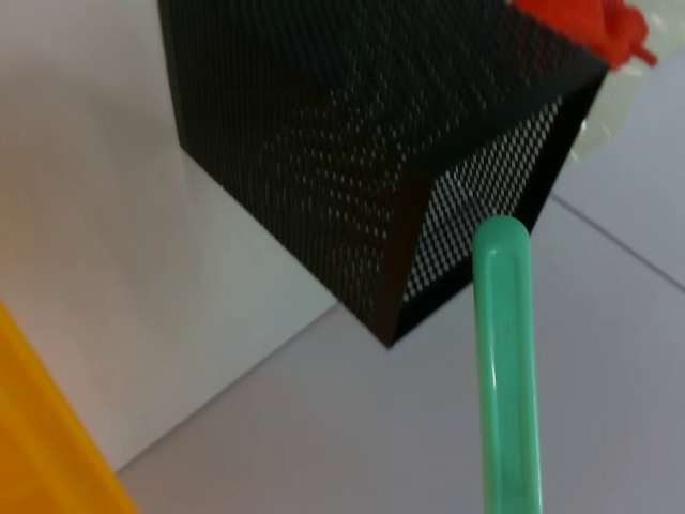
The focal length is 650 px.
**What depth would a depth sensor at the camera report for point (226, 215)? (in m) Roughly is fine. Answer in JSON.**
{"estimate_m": 0.28}

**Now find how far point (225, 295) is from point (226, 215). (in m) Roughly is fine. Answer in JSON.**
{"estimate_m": 0.05}

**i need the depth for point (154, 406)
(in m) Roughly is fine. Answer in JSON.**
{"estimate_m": 0.34}

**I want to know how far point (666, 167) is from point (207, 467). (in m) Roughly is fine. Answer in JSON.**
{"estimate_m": 0.40}

